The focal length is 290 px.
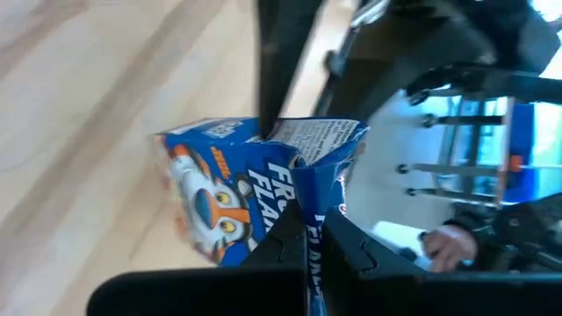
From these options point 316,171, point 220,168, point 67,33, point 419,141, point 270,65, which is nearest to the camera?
point 316,171

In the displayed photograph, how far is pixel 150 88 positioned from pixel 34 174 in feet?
0.27

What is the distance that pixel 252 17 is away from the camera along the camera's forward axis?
0.842ft

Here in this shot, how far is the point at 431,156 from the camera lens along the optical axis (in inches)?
129.07

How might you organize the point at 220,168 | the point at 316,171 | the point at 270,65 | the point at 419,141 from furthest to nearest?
1. the point at 419,141
2. the point at 220,168
3. the point at 270,65
4. the point at 316,171

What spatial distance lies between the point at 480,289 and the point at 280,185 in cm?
7.9

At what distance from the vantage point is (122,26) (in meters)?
0.17

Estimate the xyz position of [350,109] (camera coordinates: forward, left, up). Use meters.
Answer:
(0.127, -0.030, 0.023)

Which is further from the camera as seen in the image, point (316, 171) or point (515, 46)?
point (515, 46)

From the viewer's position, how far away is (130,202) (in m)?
0.19

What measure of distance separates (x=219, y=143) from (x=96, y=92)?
0.10 meters

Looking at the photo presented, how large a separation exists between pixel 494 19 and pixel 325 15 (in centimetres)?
26.3

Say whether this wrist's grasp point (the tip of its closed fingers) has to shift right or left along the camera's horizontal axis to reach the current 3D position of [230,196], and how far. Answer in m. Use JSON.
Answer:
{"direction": "left", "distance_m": 0.034}

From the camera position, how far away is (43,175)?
0.490 feet

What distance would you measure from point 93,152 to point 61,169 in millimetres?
19

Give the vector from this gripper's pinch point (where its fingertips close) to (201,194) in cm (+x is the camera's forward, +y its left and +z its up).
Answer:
(3.4, 5.2, 0.2)

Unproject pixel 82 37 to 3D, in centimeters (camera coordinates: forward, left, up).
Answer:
(15.8, 11.3, 7.0)

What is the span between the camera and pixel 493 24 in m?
0.12

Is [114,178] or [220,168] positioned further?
[114,178]

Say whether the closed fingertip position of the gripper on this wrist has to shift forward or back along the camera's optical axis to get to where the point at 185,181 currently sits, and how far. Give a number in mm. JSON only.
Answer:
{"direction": "forward", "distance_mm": 40}

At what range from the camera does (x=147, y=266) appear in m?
0.20

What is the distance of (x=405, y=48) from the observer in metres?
0.12

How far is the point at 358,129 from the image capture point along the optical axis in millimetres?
104

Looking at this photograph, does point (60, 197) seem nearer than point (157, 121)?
Yes

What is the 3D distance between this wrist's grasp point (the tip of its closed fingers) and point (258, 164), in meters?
0.03

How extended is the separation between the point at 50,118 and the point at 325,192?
0.15 meters

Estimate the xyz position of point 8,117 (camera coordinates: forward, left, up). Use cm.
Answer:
(13.7, 13.4, 2.1)
